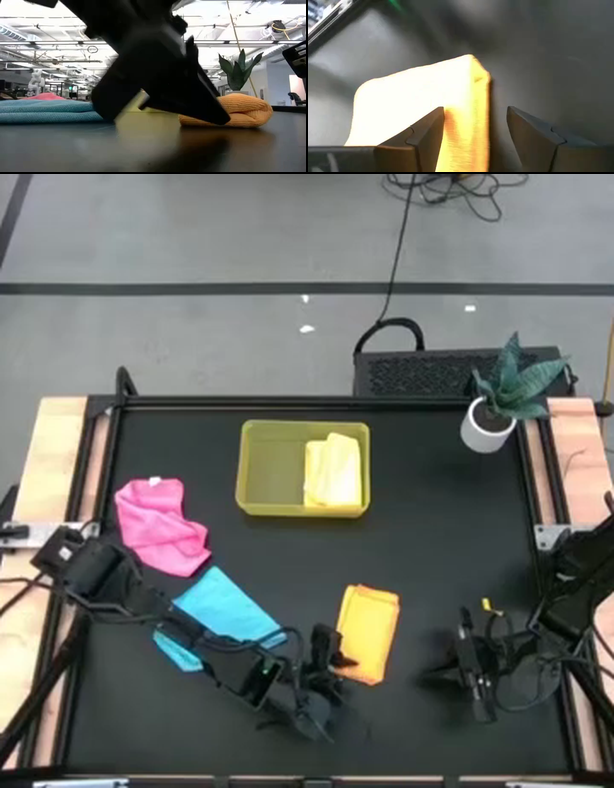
- Quick one: lateral offset from the jaws to the folded orange towel at 413,97?
a) left: 54 millimeters b) right: 54 millimeters
- a)
- I'd like the distance from the camera to the folded orange towel at 413,97.
a) 139 millimeters b) 79 millimeters
- a)
